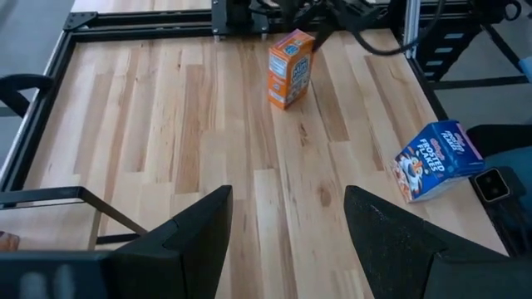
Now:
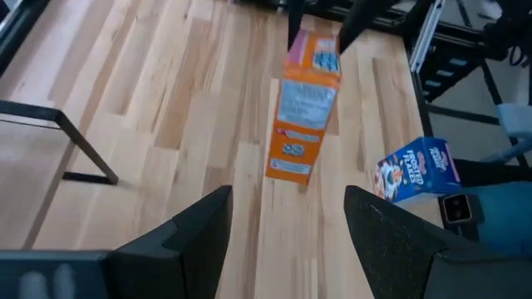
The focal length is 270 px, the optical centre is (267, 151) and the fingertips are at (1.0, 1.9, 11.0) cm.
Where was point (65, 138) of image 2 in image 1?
[91, 208]
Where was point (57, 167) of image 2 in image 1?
[90, 235]
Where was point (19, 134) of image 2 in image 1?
[51, 215]
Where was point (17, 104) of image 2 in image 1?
[42, 190]
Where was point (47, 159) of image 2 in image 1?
[79, 231]
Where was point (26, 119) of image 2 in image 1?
[53, 200]
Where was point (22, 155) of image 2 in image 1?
[57, 233]
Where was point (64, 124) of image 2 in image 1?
[87, 196]
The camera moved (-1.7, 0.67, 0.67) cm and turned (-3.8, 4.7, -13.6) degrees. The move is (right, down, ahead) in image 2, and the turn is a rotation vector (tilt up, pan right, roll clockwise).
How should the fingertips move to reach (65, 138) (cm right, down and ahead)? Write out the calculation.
Same point in image 1: (91, 208)
Lens distortion: small
With the camera's turn undone = (91, 208) rotated by (3.8, -4.7, 13.6) degrees = (52, 145)
Disparity in x = 52 - 65 = -13 px
Pixels from centre = 52 - 267 = -215 px
Depth = (focal length * move right - pixels from centre * move ahead) / disparity = (270 * (-1.7) - (-215) * 0.67) / (-13) = (-459 - (-144.05)) / (-13) = -314.95 / (-13) = 24.2 cm
Right of the camera ~ -18.4 cm
Down from the camera ~ -1.2 cm
Offset = (right, down, depth) - fingertips = (-18.4, -1.2, 24.2) - (1.0, 1.9, 11.0) = (-19.4, -3.1, 13.2) cm
Between the fingers? no
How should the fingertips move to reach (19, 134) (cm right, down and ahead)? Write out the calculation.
Same point in image 1: (51, 215)
Lens distortion: small, but the parallax is too slight for a reliable depth
Depth by eye ~ 23.1 cm
Right of the camera ~ -21.5 cm
Down from the camera ~ -1.5 cm
Offset = (right, down, depth) - fingertips = (-21.5, -1.5, 23.1) - (1.0, 1.9, 11.0) = (-22.5, -3.4, 12.1) cm
Between the fingers? no
